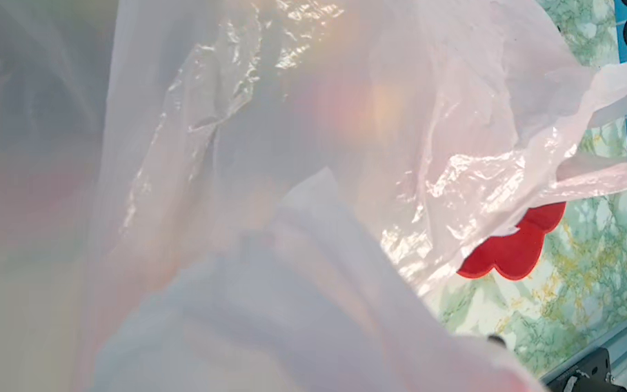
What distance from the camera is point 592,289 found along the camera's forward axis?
0.61 meters

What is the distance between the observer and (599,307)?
61.9 centimetres

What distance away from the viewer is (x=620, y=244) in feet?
2.16

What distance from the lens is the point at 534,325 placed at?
52.8 cm

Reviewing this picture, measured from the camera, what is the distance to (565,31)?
59.1 cm
